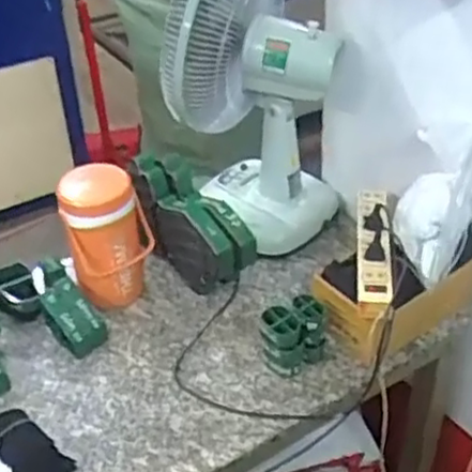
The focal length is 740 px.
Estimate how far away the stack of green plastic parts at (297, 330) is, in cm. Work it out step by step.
Endpoints: (293, 297), (293, 376)
Actual size ≈ 12.7 cm
Size in pixels = 376 - 297 = 79 px
Distance = focal length · actual size / size in pixels = 740 · 12.7 / 79 = 119.0 cm
